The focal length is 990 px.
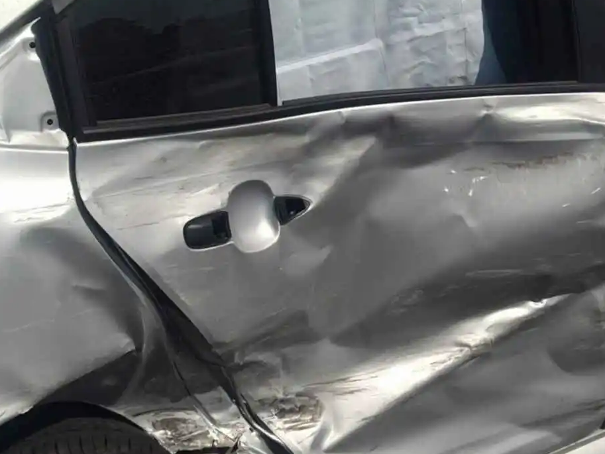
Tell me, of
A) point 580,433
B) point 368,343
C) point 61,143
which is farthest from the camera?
point 580,433

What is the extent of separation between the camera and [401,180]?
1933 millimetres

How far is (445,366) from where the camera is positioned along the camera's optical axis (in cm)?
210

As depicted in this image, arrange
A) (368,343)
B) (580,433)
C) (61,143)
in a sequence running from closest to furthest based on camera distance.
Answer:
(61,143), (368,343), (580,433)

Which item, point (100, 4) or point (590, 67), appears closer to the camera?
point (100, 4)

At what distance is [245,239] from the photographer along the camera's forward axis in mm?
1741

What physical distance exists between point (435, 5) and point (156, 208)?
0.86 metres

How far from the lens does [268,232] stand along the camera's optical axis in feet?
5.79

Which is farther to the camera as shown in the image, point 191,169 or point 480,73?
point 480,73

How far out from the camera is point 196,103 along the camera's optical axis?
5.78 ft

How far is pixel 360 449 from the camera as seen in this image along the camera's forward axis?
200 centimetres

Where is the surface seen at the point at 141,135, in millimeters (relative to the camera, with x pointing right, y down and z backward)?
(-273, -155, -1676)

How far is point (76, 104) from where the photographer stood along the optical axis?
1622 mm

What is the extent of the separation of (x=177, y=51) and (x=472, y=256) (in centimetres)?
74

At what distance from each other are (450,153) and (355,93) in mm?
228

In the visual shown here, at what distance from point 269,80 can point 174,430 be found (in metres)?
0.67

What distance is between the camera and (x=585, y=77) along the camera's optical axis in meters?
2.18

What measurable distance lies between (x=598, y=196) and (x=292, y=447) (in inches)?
33.9

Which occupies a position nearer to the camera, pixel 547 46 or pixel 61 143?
pixel 61 143

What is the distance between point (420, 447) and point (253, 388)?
0.45 metres

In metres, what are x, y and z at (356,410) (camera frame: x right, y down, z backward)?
(0.11, 0.37, -1.99)

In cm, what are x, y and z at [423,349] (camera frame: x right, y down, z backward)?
(25, 26, -207)

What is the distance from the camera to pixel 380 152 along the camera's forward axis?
1898 mm
